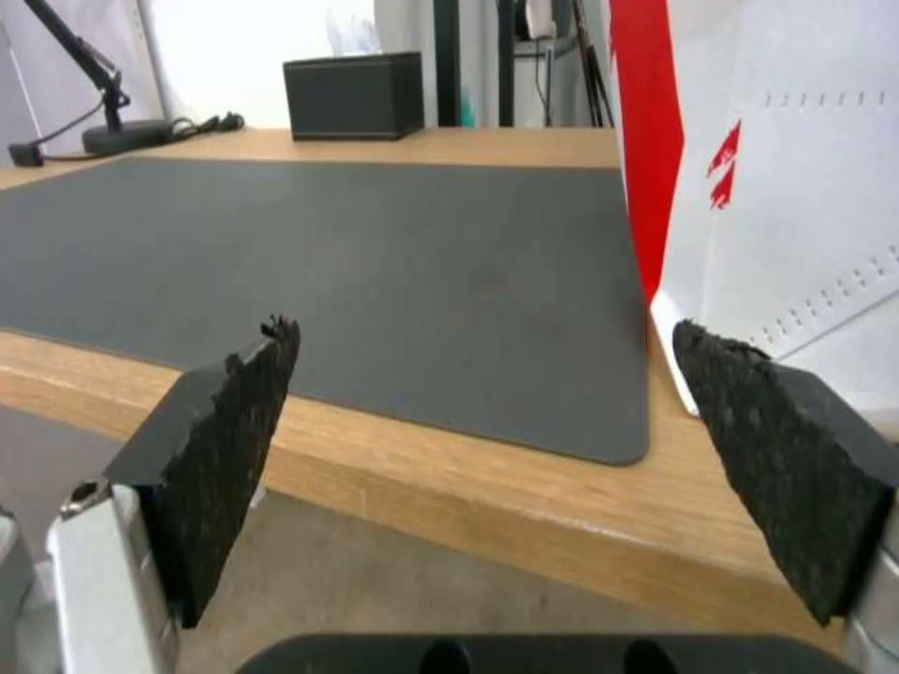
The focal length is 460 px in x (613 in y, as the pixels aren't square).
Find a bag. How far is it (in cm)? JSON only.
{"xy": [805, 188], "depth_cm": 16.0}
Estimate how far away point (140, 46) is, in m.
1.01
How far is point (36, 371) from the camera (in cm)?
25.2
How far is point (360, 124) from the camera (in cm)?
75.2
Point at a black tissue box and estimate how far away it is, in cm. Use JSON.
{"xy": [354, 82], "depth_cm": 73.1}
